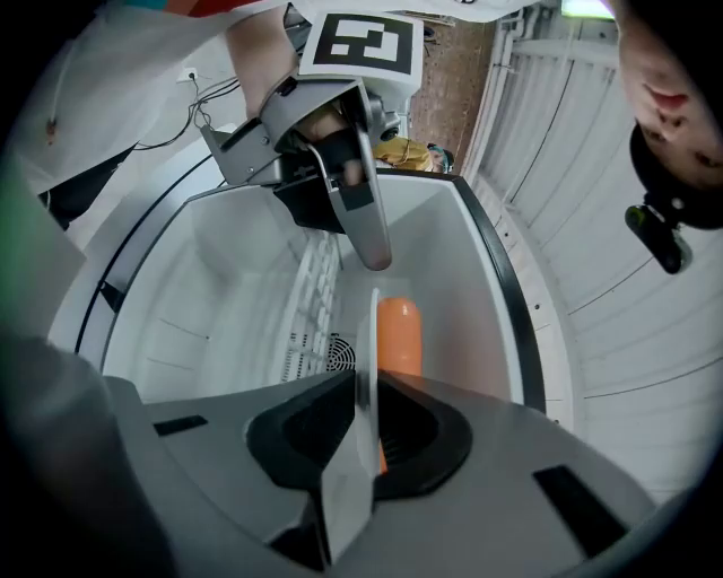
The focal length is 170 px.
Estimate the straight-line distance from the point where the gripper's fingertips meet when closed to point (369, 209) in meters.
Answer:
0.109

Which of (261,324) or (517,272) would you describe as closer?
(261,324)

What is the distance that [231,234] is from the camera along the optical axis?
0.251 m

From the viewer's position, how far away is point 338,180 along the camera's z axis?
0.107 metres

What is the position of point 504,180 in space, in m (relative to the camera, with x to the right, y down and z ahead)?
(1.947, -1.472, 1.711)

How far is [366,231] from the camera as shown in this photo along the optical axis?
0.126m

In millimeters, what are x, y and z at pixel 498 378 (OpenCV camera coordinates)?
(97, 66, 94)

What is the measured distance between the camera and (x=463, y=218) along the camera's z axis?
15.5 centimetres

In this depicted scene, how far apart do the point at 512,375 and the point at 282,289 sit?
14.17 inches

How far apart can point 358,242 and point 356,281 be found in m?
0.190

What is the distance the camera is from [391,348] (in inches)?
4.68

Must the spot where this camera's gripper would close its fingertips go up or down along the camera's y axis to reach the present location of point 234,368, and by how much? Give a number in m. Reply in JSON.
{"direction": "down", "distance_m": 0.098}

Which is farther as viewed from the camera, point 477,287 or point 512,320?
point 477,287

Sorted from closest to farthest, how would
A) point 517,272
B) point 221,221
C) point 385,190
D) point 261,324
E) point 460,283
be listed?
point 460,283, point 385,190, point 221,221, point 261,324, point 517,272

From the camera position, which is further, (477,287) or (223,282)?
(223,282)

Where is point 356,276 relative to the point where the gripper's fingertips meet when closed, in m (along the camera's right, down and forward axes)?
(-0.005, -0.074, 0.217)

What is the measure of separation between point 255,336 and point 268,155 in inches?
11.69

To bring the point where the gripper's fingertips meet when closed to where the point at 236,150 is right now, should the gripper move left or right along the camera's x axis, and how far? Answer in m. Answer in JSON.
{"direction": "left", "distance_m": 0.086}

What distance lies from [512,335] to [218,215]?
39.3cm

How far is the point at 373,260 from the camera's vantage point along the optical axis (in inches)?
5.59

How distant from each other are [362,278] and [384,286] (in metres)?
0.045

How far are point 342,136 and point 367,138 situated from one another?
1.7 centimetres

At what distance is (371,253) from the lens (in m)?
0.138

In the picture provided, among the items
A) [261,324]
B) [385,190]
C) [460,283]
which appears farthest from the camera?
[261,324]

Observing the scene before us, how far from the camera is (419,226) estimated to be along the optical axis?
0.223 m

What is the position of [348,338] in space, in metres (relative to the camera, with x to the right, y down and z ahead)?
(-0.024, 0.085, 0.273)

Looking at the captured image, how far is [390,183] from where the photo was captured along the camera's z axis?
0.180 metres
